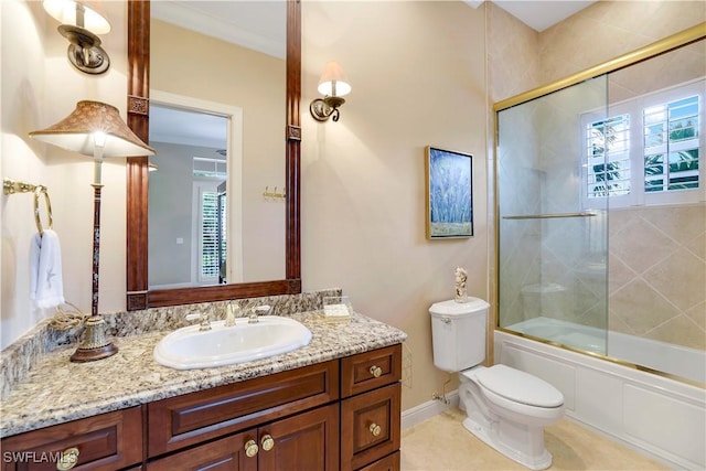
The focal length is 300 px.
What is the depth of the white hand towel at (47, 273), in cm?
92.7
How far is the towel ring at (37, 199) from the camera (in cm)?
93.2
